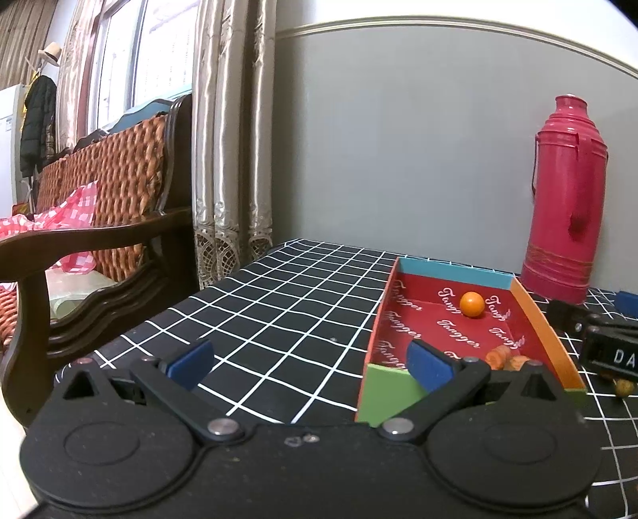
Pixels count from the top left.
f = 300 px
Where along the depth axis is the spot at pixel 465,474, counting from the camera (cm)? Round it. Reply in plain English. Along the camera's viewing axis, the spot at pixel 465,474 is 4cm out.
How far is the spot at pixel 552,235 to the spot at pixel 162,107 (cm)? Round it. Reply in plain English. The spot at pixel 552,235 and the spot at pixel 162,107 are 99cm apart.
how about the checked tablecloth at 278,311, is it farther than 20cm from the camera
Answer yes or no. yes
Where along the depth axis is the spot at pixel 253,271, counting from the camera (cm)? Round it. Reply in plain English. In this image, the depth of the spot at pixel 253,271 is roughly 48cm.
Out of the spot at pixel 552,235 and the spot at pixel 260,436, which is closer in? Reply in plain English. Of the spot at pixel 552,235 and the spot at pixel 260,436, the camera is closer to the spot at pixel 260,436.
